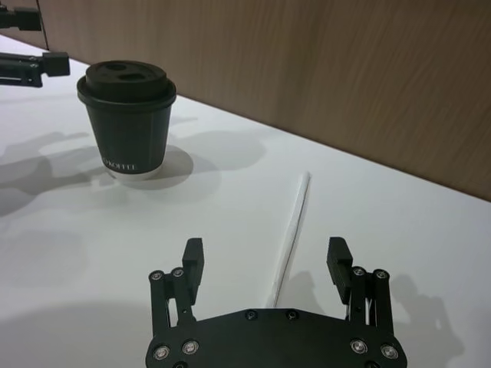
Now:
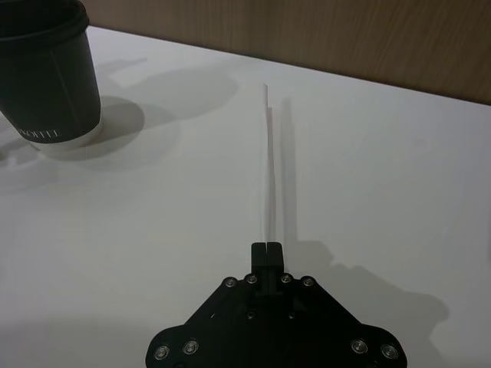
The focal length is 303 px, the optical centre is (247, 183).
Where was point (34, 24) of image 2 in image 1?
[147, 98]
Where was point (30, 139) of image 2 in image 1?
[111, 168]
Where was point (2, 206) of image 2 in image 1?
[88, 215]
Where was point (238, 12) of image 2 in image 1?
[272, 95]
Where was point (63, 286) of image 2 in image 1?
[131, 277]
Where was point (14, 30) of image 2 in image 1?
[136, 100]
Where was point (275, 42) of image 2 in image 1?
[297, 120]
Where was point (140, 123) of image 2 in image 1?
[189, 168]
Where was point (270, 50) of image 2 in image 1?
[293, 125]
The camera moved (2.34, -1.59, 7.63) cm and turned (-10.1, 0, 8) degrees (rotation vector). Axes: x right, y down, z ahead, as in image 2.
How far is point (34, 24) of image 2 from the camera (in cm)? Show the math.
Same point in image 1: (147, 98)
Lens distortion: small
Corrected for the turn = (147, 98) rotated by (10.1, 0, -8) degrees = (125, 53)
Parallax in x = 125 - 34 = 91 px
Pixels from centre = 125 - 247 = -122 px
Depth = (focal length * move right - pixels from centre * move ahead) / parallax = (303 * 2.34 - (-122) * 7.63) / 91 = (709.02 - (-930.86)) / 91 = 1639.88 / 91 = 18.0 cm
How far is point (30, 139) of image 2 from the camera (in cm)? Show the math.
Same point in image 1: (111, 168)
Lens distortion: small
Corrected for the turn = (111, 168) rotated by (10.1, 0, -8) degrees = (104, 133)
Parallax in x = 104 - 30 = 74 px
Pixels from centre = 104 - 247 = -143 px
Depth = (focal length * move right - pixels from centre * move ahead) / parallax = (303 * 2.34 - (-143) * 7.63) / 74 = (709.02 - (-1091.09)) / 74 = 1800.11 / 74 = 24.3 cm
